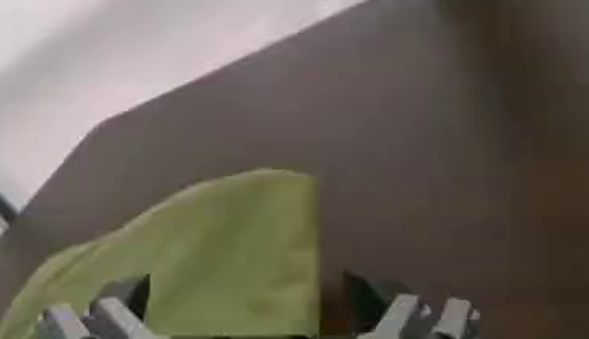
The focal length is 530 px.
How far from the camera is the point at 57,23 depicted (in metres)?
0.850

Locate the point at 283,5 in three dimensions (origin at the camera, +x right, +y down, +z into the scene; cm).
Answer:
(-1.7, -23.3, 75.5)

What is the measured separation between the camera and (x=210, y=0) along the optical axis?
0.773 meters

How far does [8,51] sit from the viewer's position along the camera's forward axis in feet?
2.977

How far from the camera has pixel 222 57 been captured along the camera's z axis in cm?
82.4

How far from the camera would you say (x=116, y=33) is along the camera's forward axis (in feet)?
2.749

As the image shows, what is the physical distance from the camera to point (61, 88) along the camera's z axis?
0.933m

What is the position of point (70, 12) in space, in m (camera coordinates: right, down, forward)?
(-0.370, -0.260, 0.831)

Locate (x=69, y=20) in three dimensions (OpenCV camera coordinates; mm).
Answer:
(-377, -249, 840)

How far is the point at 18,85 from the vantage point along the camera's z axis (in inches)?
37.49

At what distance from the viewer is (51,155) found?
1.047 metres

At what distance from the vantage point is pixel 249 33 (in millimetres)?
791
